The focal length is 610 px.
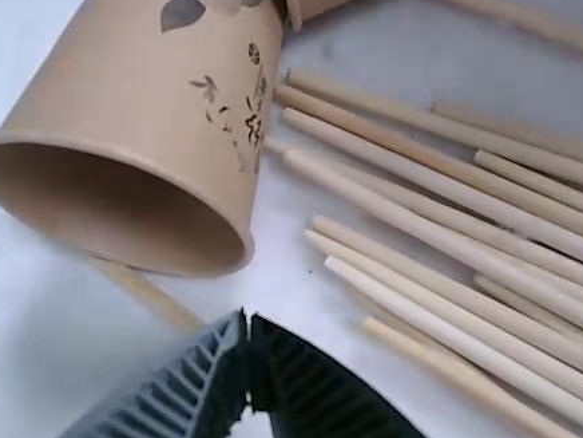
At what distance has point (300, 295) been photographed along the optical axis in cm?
16.4

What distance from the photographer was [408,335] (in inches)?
6.03

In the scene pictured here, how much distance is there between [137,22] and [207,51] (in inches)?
0.64

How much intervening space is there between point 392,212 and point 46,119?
0.087 metres

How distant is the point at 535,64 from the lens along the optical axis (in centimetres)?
16.5

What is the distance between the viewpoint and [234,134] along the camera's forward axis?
0.432 feet

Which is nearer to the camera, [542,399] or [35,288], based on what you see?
[542,399]

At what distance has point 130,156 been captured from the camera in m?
0.114

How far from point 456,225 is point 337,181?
3.3 centimetres

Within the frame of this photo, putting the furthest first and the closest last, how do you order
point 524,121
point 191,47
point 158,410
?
point 524,121 → point 191,47 → point 158,410

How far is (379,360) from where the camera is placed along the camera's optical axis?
0.509 feet

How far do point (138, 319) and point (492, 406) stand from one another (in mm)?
95

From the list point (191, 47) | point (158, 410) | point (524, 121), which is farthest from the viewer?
point (524, 121)

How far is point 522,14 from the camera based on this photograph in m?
0.168

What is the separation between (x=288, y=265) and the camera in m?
0.166

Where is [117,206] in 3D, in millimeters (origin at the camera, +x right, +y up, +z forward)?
(-50, 3, 172)

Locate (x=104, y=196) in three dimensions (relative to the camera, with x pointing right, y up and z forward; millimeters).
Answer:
(-53, 6, 171)

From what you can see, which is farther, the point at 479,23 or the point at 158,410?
the point at 479,23

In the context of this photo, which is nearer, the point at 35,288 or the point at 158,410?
the point at 158,410

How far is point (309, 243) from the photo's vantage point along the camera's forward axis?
16.7cm

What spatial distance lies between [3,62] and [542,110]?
0.172m

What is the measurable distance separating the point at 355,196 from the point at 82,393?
93mm

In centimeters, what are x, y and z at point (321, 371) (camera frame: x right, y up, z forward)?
(0.5, -2.7, 11.0)
